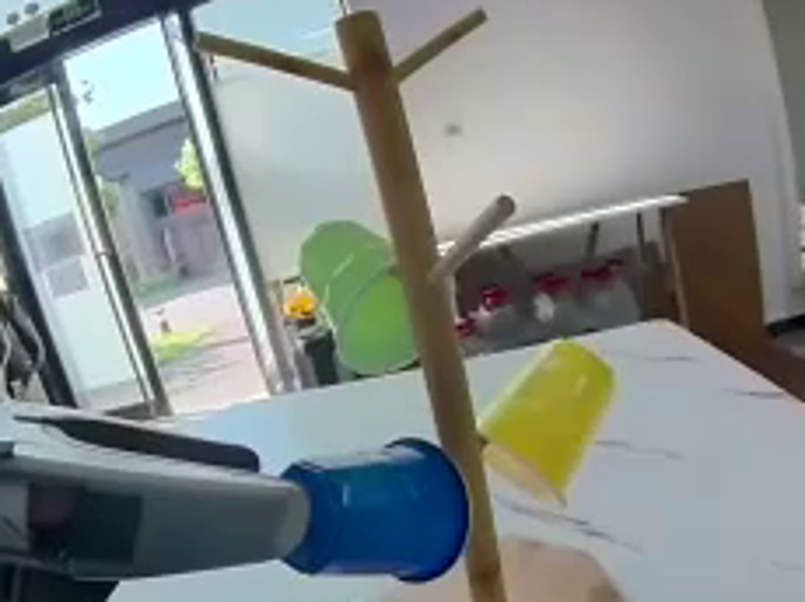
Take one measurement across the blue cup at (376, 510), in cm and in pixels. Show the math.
Physical span: about 4.7 cm
Opposite edges: (376, 453), (376, 575)
Apparent span = 575 - 453 = 122 px
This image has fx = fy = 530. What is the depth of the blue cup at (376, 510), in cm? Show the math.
Depth = focal length * physical span / apparent span = 530 * 4.7 / 122 = 20.4 cm
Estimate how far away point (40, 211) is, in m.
3.29
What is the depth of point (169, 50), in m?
2.94
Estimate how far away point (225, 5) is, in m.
2.85
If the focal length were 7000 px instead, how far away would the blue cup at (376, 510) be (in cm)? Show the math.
Depth = focal length * physical span / apparent span = 7000 * 4.7 / 122 = 269.7 cm
